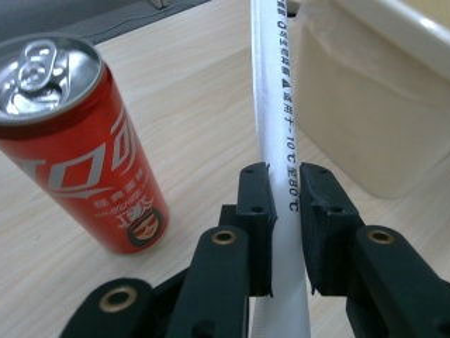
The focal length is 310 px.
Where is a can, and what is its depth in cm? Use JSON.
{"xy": [44, 106], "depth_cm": 11.9}
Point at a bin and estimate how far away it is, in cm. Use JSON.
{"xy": [425, 73], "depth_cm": 16.8}
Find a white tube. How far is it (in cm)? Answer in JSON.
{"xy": [281, 317], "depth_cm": 8.7}
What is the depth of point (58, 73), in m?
0.13
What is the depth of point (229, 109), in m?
0.32
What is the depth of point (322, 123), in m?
0.27
